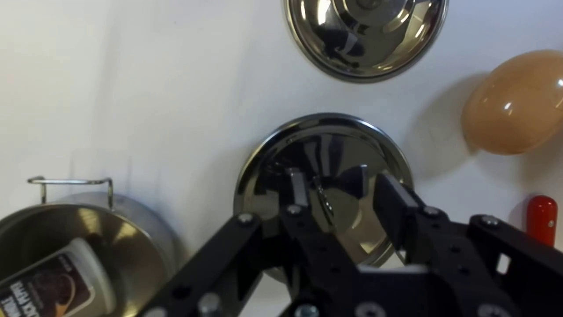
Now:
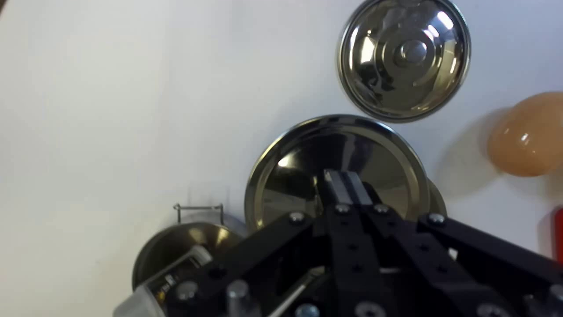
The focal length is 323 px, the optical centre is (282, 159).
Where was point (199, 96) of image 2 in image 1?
[88, 25]
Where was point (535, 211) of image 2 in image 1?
[505, 201]
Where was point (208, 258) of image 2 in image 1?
[89, 257]
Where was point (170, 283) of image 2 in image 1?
[17, 295]
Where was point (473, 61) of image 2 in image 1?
[450, 11]
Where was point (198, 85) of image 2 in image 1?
[86, 8]
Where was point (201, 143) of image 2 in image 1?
[91, 94]
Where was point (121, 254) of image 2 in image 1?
out of view
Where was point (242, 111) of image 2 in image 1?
[151, 52]
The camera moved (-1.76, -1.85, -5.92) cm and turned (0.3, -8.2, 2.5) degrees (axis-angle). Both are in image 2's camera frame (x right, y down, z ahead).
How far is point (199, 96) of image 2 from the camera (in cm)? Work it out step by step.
Match in image 1: (88, 25)
Lens distortion: small
With the camera's turn undone = (88, 25) rotated by (-0.3, 8.2, -2.5) degrees = (142, 43)
Disparity in x = 142 - 199 = -57 px
Pixels from centre = 142 - 282 = -140 px
Depth = (focal length · move right - pixels from centre · move ahead) / disparity = (323 · (-1.76) - (-140) · (-5.92)) / (-57) = (-568.48 - 828.8) / (-57) = -1397.28 / (-57) = 24.5 cm
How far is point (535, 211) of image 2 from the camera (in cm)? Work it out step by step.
Match in image 1: (505, 201)
Lens distortion: small
With the camera's turn undone = (505, 201) rotated by (-0.3, 8.2, -2.5) degrees = (583, 196)
Disparity in x = 583 - 535 = 48 px
Pixels from centre = 583 - 282 = 301 px
Depth = (focal length · move right - pixels from centre · move ahead) / disparity = (323 · (-1.76) - 301 · (-5.92)) / 48 = (-568.48 - (-1781.92)) / 48 = 1213.44 / 48 = 25.3 cm
